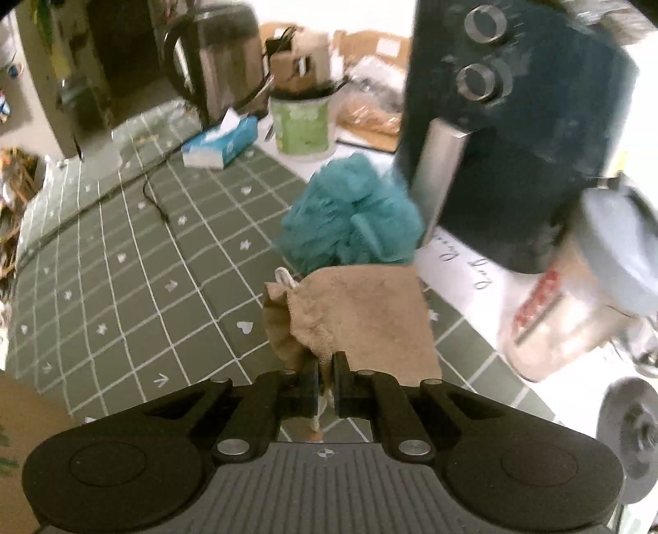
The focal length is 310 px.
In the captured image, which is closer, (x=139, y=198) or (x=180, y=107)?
(x=139, y=198)

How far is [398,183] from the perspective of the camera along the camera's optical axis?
0.235 metres

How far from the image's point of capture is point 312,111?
0.362m

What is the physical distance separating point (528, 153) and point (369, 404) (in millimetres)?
232

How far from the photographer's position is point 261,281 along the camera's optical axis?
29.9 centimetres

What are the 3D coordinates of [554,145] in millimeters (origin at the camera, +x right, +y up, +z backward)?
(181, 110, -175)

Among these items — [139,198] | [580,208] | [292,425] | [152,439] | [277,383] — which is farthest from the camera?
[139,198]

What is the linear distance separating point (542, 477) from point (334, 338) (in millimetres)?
119

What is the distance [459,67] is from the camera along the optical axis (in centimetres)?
18.7

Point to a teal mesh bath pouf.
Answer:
[350,221]

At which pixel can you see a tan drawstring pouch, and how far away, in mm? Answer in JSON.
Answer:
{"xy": [362, 311], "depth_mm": 180}

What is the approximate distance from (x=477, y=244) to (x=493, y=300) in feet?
0.210

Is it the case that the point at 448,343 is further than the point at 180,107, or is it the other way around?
the point at 180,107

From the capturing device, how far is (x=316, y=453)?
6.1 centimetres

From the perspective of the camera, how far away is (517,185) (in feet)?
0.721

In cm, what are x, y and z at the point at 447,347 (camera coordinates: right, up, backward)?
(10.6, -5.5, -25.1)

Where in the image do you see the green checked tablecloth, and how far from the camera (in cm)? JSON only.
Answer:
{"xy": [135, 296], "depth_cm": 29.2}

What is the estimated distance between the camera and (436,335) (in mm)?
258

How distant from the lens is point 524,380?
22.6cm

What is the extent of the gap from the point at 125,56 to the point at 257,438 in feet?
15.023
